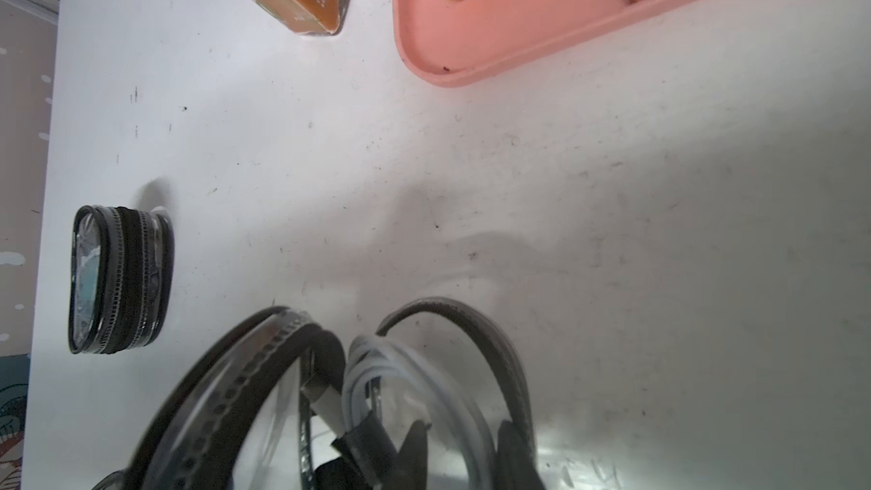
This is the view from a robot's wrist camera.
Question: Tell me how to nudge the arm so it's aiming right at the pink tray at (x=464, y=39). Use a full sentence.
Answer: Along its own axes, the gripper should go toward the pink tray by 0.001 metres to the right and 0.103 metres up.

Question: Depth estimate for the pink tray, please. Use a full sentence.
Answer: The depth of the pink tray is 0.152 metres.

